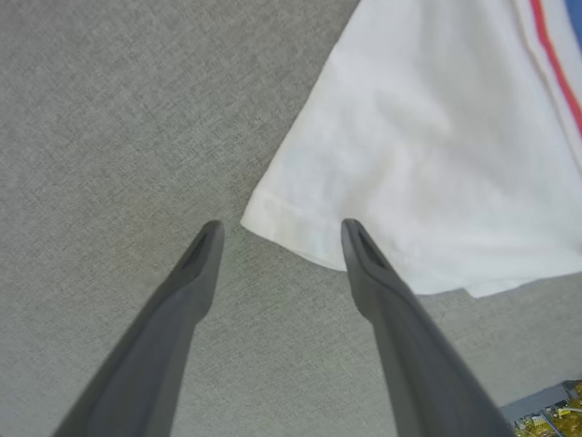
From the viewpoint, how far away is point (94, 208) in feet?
0.399

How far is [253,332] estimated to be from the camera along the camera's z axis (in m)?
0.148

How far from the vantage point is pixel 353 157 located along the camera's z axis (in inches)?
4.28

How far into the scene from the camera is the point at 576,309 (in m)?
0.144

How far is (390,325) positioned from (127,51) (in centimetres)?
11.9

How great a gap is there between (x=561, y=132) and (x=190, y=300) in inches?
5.31

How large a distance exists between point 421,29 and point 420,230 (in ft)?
0.233

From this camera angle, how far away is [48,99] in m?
0.104

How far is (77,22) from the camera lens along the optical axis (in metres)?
0.093

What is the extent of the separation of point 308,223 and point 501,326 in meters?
0.111

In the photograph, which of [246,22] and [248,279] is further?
[248,279]

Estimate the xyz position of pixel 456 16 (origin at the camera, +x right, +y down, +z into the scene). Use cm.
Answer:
(5.2, -6.3, 9.0)

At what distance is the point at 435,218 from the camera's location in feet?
0.389

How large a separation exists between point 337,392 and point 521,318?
0.101 m

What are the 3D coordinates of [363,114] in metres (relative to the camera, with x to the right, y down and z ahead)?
(0.025, -0.036, 0.102)

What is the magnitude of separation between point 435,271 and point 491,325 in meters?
0.050

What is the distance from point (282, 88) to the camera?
0.328 ft

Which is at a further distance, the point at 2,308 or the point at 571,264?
the point at 2,308

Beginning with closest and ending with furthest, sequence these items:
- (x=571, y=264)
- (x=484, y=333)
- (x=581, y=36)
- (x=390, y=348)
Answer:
1. (x=390, y=348)
2. (x=581, y=36)
3. (x=571, y=264)
4. (x=484, y=333)

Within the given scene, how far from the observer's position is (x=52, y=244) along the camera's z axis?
0.131 meters

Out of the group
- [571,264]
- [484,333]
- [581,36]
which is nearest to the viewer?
[581,36]

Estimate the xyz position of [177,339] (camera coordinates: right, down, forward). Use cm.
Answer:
(-2.8, 2.9, 7.0)

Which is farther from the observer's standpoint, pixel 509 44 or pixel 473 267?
pixel 473 267
